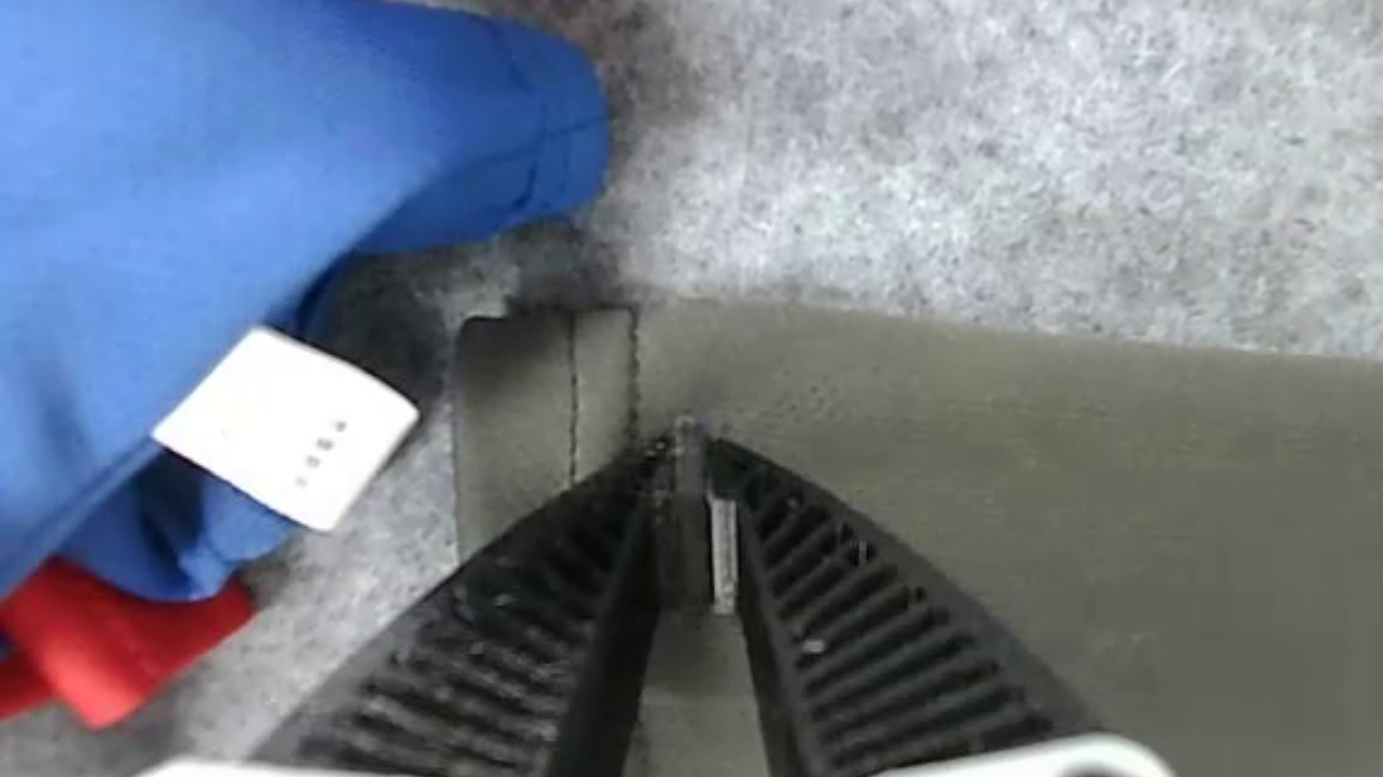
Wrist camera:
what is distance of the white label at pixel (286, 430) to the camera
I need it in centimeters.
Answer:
around 8.9 cm
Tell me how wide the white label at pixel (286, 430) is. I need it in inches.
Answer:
around 0.6 in
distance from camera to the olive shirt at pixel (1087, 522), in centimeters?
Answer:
around 12.3 cm
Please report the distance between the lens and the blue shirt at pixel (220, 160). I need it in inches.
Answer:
around 3.2 in
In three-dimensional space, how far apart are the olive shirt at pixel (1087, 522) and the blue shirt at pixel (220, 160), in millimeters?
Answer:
around 94 mm
